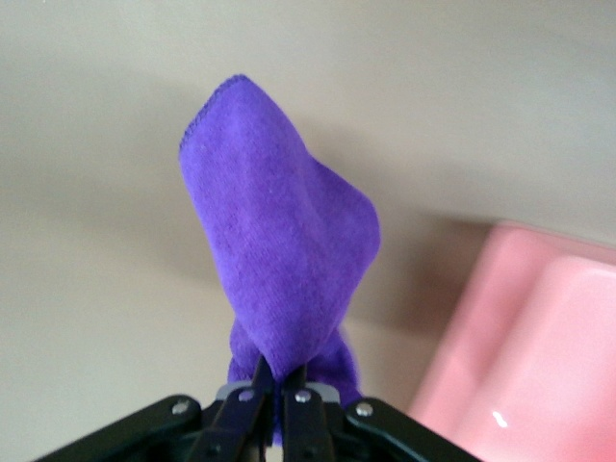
> Which is farther away in this picture, the spot at pixel x=437, y=157 or the spot at pixel x=79, y=284? Answer in a sentence.
Comparing how far the spot at pixel x=437, y=157 and the spot at pixel x=79, y=284 are from the camera, the farther is the spot at pixel x=79, y=284.
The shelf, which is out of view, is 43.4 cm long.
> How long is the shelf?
43.4 cm
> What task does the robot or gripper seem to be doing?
It seems to be picking up or moving a purple cloth.
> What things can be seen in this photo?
A purple cloth, a black gripper, a pink plastic object and a plain pale surface are in view.
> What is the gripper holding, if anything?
A purple cloth
